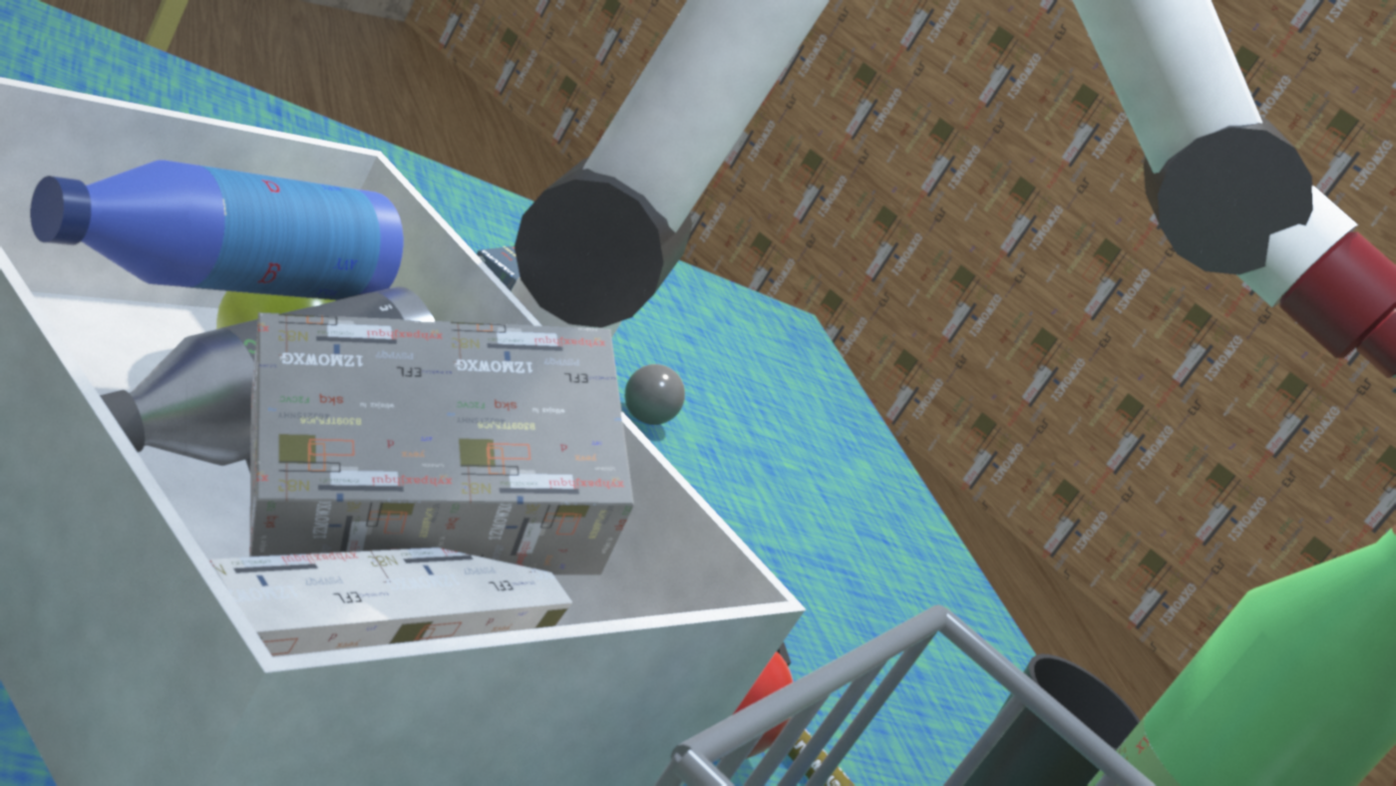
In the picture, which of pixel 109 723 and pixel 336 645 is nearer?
pixel 109 723

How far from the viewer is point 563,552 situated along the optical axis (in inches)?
27.68

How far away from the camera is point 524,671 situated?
0.622 metres

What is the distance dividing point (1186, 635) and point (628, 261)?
326.9cm

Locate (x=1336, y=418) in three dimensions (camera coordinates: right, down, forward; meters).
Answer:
(1.448, 0.058, 3.642)

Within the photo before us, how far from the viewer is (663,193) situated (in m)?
0.888

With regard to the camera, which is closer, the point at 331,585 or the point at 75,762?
the point at 75,762

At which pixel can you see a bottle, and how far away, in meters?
[227,229], 0.753 meters

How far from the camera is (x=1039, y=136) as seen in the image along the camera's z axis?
3973 mm

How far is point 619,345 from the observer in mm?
1228

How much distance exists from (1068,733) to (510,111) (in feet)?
14.215

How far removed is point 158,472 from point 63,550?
188 millimetres

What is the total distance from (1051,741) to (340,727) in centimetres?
41.1

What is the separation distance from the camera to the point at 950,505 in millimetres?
4009

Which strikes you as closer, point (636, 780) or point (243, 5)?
point (636, 780)

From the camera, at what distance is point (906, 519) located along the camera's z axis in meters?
1.238

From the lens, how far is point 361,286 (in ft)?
2.710

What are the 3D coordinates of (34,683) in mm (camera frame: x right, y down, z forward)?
(-251, 110, 607)
